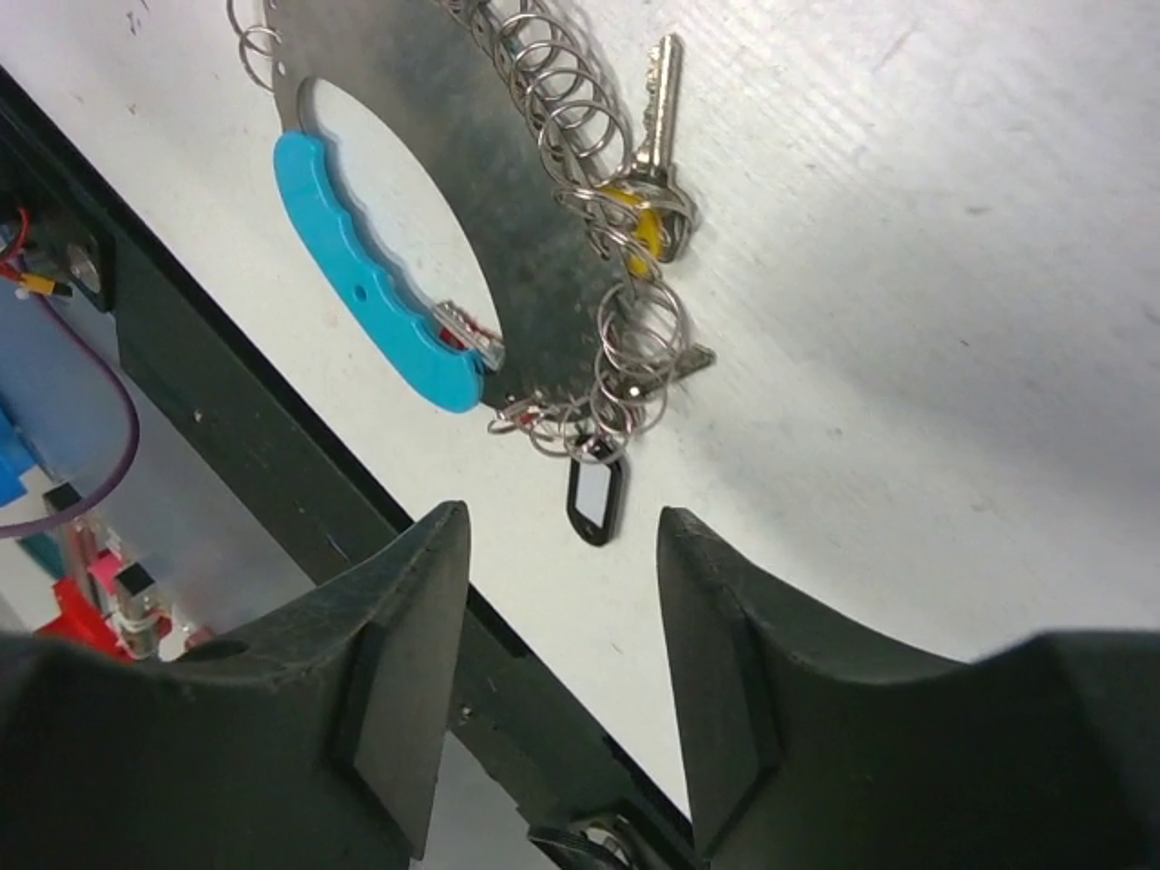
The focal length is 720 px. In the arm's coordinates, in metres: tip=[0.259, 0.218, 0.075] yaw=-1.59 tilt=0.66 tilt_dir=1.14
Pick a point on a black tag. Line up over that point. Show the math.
Black tag: pixel (593, 484)
Where the gripper would land: (720, 372)
Gap right in the picture ≈ -0.041 m
Gap up in the picture ≈ -0.060 m
Picture right, in the arm's axes = (cos(yaw), sin(yaw)) = (cos(-1.59), sin(-1.59)) = (-0.019, -1.000)
Picture up, in the arm's axes = (-sin(yaw), cos(yaw)) = (1.000, -0.019)
Move = gap right × picture right + gap up × picture up = -0.041 × (-0.019, -1.000) + (-0.060) × (1.000, -0.019) = (-0.059, 0.042) m
New position = tip + move = (0.259, 0.218) + (-0.059, 0.042) = (0.200, 0.260) m
Length of the move = √((-0.059)² + 0.042²) = 0.072 m
Lined up before moving (within 0.02 m)? 0.072 ≥ 0.02, so no
